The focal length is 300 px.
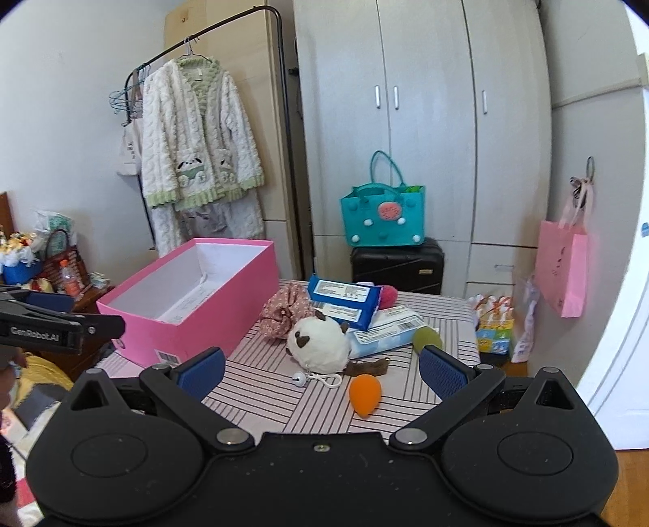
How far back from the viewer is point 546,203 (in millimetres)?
981

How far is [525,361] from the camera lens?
115.6cm

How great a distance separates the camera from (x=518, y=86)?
805 millimetres

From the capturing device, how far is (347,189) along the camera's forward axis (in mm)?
1222

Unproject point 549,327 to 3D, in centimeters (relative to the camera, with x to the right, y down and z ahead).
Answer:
(88.2, 17.6, 91.5)

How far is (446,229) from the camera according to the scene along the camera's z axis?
1179 millimetres

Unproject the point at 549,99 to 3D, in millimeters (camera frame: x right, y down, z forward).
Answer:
(913, -729, 777)

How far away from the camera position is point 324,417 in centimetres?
33.6

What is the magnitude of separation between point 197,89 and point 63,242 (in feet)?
2.956

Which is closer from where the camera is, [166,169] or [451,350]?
[451,350]

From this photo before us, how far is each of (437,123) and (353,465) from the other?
1.227 metres

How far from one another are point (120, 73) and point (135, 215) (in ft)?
2.797

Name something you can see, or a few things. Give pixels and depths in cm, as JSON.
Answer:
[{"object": "pink bag", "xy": [561, 271], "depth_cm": 73.6}, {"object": "wardrobe", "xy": [426, 121], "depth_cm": 100.0}, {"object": "robe", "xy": [198, 161], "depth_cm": 104.9}, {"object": "floral cloth", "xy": [283, 310], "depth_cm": 45.6}, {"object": "white plush toy", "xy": [319, 344], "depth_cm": 37.9}, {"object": "green sponge", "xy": [426, 337], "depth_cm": 40.7}]

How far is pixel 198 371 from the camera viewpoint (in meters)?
0.102

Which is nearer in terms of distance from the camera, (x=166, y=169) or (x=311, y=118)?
(x=166, y=169)

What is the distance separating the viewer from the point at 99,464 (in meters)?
0.036

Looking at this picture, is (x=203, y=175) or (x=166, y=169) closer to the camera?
(x=166, y=169)

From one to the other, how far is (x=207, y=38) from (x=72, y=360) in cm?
165.1
